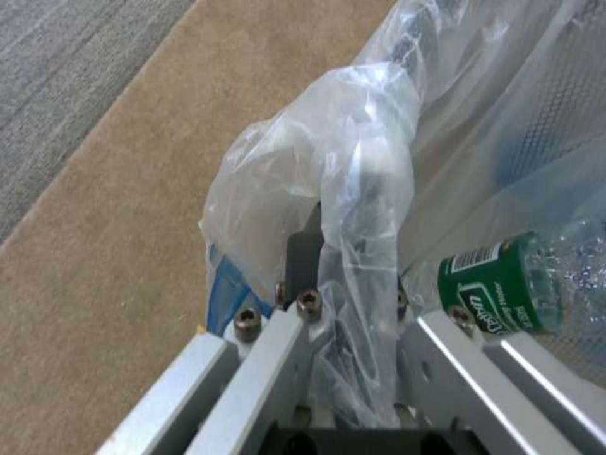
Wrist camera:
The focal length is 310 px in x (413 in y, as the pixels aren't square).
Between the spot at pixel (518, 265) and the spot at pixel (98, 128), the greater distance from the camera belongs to the spot at pixel (98, 128).
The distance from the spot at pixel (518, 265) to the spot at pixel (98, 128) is 56.3 centimetres.
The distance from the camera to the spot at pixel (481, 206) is 21.2 centimetres.
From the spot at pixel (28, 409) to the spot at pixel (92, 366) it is 6.5 centimetres.
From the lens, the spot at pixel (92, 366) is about 37.1 centimetres away.
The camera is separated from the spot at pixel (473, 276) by 20.2 centimetres.
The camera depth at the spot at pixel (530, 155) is 18.9 centimetres.
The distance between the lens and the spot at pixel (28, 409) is 34.2 centimetres.
